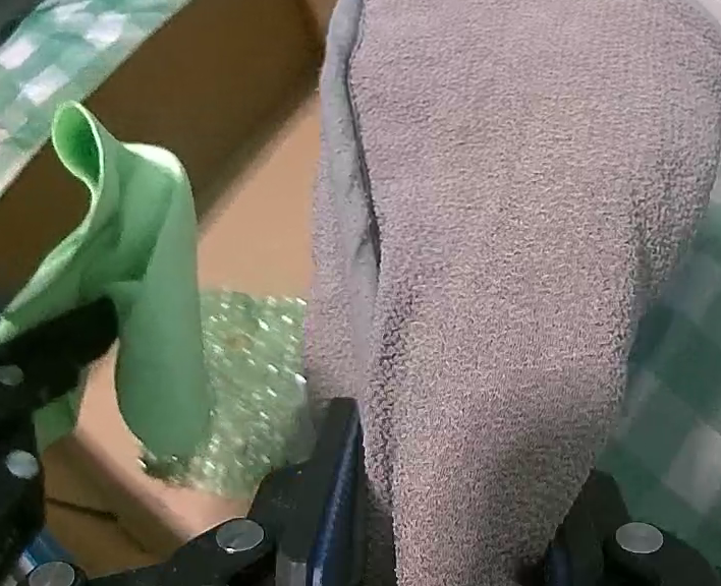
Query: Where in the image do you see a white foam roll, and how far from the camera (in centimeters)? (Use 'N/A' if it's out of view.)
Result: N/A
